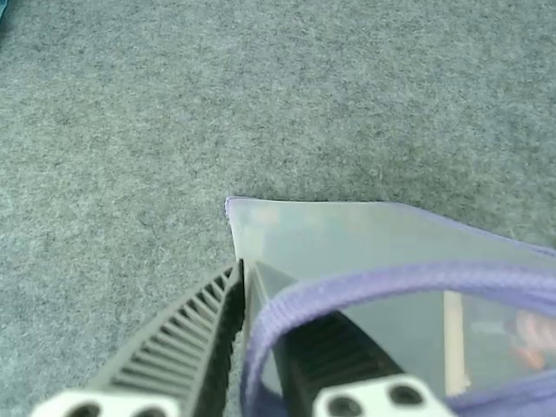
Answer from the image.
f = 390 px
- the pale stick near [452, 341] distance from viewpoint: 25.7 cm
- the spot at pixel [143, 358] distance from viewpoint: 8.7 cm
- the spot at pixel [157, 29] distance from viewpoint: 34.0 cm
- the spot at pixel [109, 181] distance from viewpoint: 29.8 cm
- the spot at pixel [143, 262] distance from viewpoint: 28.1 cm
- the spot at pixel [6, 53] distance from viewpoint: 32.8 cm
